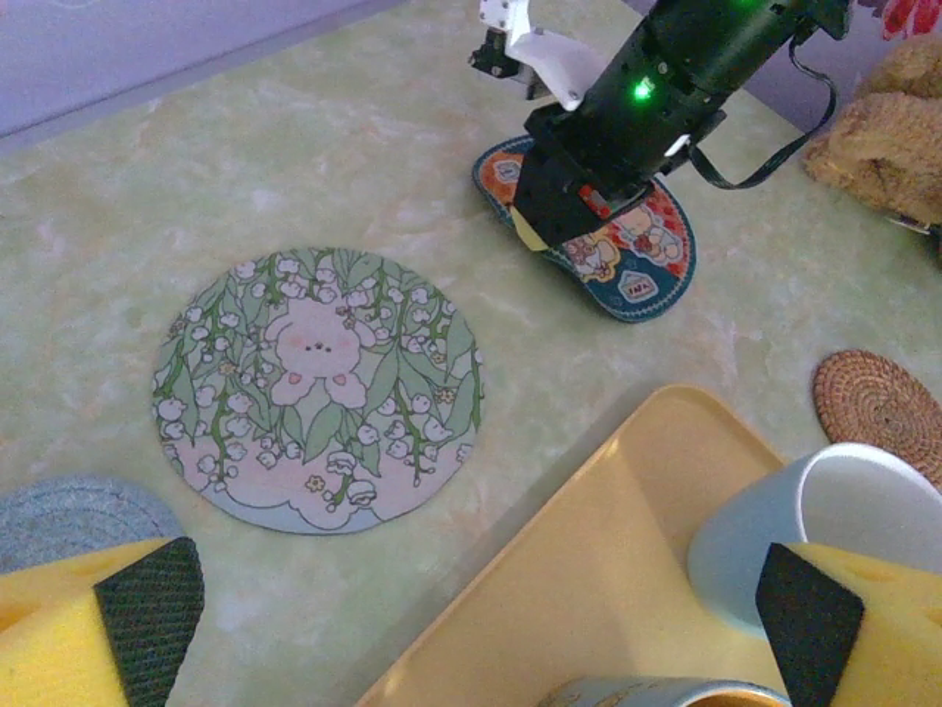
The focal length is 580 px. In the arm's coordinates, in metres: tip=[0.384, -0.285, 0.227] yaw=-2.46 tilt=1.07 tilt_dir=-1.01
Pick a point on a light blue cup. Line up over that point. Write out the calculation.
Light blue cup: at (824, 525)
Where the gripper would land: (385, 641)
Gap right in the picture: about 0.213 m
Gap up in the picture: about 0.054 m
Picture right, in the arm's axes = (cos(yaw), sin(yaw)) = (cos(-2.46), sin(-2.46)) = (-0.777, -0.630)
Picture up, in the arm's axes = (-sin(yaw), cos(yaw)) = (0.630, -0.777)
Move = gap right * picture right + gap up * picture up = 0.213 * (-0.777, -0.630) + 0.054 * (0.630, -0.777) = (-0.131, -0.176) m
New position = tip + move = (0.384, -0.285) + (-0.131, -0.176) = (0.253, -0.461) m
Distance to move = sqrt((-0.131)^2 + (-0.176)^2) = 0.219 m
Lined up to begin with (within 0.02 m)? 0.219 >= 0.02, so no
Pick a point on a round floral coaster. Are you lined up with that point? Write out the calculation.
Round floral coaster: at (317, 386)
Where the gripper would land: (385, 641)
Gap right in the picture: about -0.049 m
Gap up in the picture: about 0.126 m
Picture right, in the arm's axes = (cos(yaw), sin(yaw)) = (cos(-2.46), sin(-2.46)) = (-0.777, -0.630)
Picture up, in the arm's axes = (-sin(yaw), cos(yaw)) = (0.630, -0.777)
Move = gap right * picture right + gap up * picture up = -0.049 * (-0.777, -0.630) + 0.126 * (0.630, -0.777) = (0.117, -0.067) m
New position = tip + move = (0.384, -0.285) + (0.117, -0.067) = (0.501, -0.352) m
Distance to move = sqrt(0.117^2 + (-0.067)^2) = 0.135 m
Lined up (within 0.02 m)? 0.135 >= 0.02, so no
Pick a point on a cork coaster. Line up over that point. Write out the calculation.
Cork coaster: at (883, 405)
Where the gripper would land: (385, 641)
Gap right in the picture: about 0.338 m
Gap up in the picture: about 0.160 m
Picture right, in the arm's axes = (cos(yaw), sin(yaw)) = (cos(-2.46), sin(-2.46)) = (-0.777, -0.630)
Picture up, in the arm's axes = (-sin(yaw), cos(yaw)) = (0.630, -0.777)
Move = gap right * picture right + gap up * picture up = 0.338 * (-0.777, -0.630) + 0.160 * (0.630, -0.777) = (-0.162, -0.337) m
New position = tip + move = (0.384, -0.285) + (-0.162, -0.337) = (0.222, -0.622) m
Distance to move = sqrt((-0.162)^2 + (-0.337)^2) = 0.374 m
Lined up to begin with (within 0.02 m)? 0.374 >= 0.02, so no
